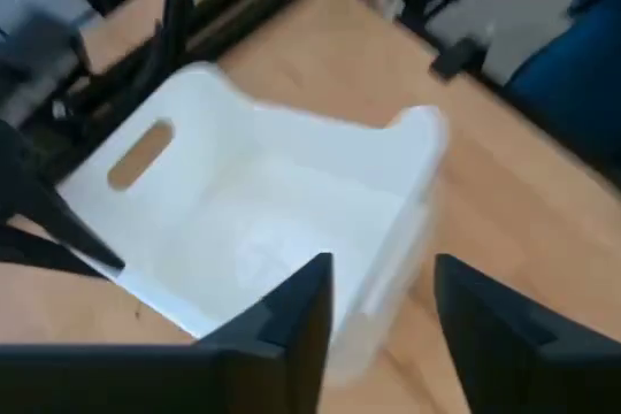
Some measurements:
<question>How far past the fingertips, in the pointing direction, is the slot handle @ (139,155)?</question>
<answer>About 30.6 cm</answer>
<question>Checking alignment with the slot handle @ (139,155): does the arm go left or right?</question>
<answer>Left</answer>
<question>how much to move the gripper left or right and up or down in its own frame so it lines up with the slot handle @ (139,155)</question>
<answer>Left 24.2 cm, then down 2.7 cm</answer>
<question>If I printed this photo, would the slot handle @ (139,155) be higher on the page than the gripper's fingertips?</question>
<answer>Yes</answer>
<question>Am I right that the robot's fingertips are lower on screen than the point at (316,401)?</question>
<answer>No</answer>
